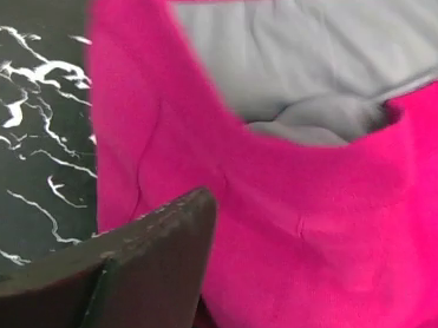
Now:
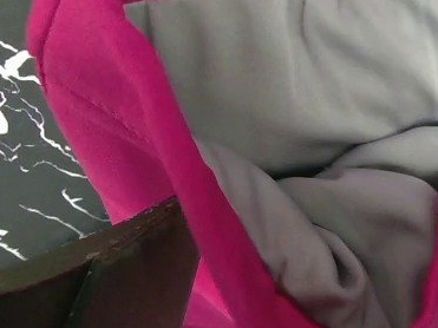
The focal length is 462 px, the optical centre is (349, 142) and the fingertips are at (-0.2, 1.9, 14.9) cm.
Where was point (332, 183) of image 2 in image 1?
[283, 126]
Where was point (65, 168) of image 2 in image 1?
[57, 156]
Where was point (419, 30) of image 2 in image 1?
[321, 29]
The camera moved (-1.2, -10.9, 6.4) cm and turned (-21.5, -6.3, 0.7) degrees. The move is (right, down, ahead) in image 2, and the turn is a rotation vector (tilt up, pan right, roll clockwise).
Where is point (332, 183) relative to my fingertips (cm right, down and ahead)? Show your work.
In image 1: (283, 126)
Lens distortion: small
Corrected for the turn = (283, 126) rotated by (21.5, 6.3, -0.7) degrees = (330, -57)
Disparity in y = -57 - 183 = -240 px
Pixels from centre = -57 - 142 = -199 px
Depth = (focal length * move down - pixels from centre * move ahead) / disparity = (462 * (-10.9) - (-199) * 6.4) / (-240) = (-5035.8 - (-1273.6)) / (-240) = -3762.2 / (-240) = 15.7 cm
Right of the camera = (x - centre x) * depth / focal length = (332 - 349) * 15.7 / 462 = -0.6 cm
Down from the camera = (y - centre y) * depth / focal length = (183 - 142) * 15.7 / 462 = 1.4 cm
From the fingertips = (right, down, depth) - fingertips = (-0.6, 1.4, 15.7) - (-0.2, 1.9, 14.9) = (-0.4, -0.5, 0.8) cm
Would the fingertips close on that exact spot? maybe
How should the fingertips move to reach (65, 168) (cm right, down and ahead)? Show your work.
In image 1: (57, 156)
Lens distortion: small
Corrected for the turn = (57, 156) rotated by (21.5, 6.3, -0.7) degrees = (109, -16)
Disparity in y = -16 - 168 = -184 px
Pixels from centre = -16 - 142 = -158 px
Depth = (focal length * move down - pixels from centre * move ahead) / disparity = (462 * (-10.9) - (-158) * 6.4) / (-184) = (-5035.8 - (-1011.2)) / (-184) = -4024.6 / (-184) = 21.9 cm
Right of the camera ≈ -13.7 cm
Down from the camera ≈ 1.2 cm
From the fingertips = (right, down, depth) - fingertips = (-13.7, 1.2, 21.9) - (-0.2, 1.9, 14.9) = (-13.5, -0.7, 7.0) cm
Would the fingertips close on that exact spot? no
